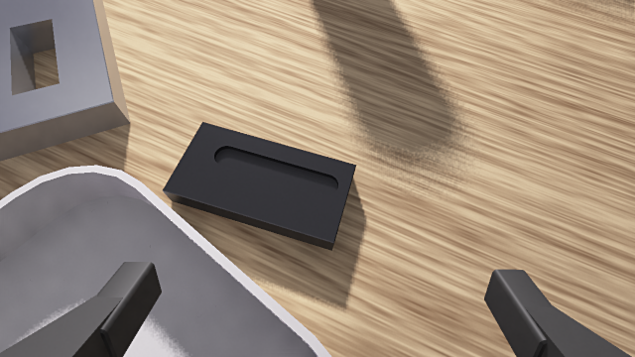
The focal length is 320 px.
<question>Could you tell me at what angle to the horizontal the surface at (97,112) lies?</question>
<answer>90°</answer>
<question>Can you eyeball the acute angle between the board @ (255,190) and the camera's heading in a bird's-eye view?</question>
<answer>78°</answer>
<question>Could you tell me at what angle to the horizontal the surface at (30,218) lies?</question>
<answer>90°</answer>
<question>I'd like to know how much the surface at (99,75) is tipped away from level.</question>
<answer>0°</answer>
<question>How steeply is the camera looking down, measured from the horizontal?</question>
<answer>63°</answer>
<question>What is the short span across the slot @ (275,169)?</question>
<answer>1.3cm</answer>
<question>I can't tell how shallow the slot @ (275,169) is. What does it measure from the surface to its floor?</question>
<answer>0.3cm</answer>
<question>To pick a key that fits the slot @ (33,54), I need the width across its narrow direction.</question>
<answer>2.5cm</answer>
